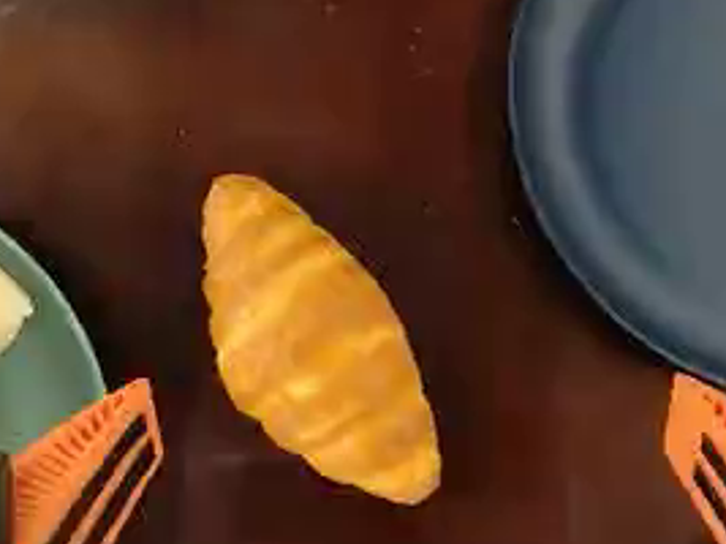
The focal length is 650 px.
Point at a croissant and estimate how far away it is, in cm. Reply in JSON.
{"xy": [316, 360], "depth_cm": 22.5}
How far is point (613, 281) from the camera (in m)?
0.272
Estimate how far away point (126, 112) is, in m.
0.279
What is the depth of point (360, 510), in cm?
26.1
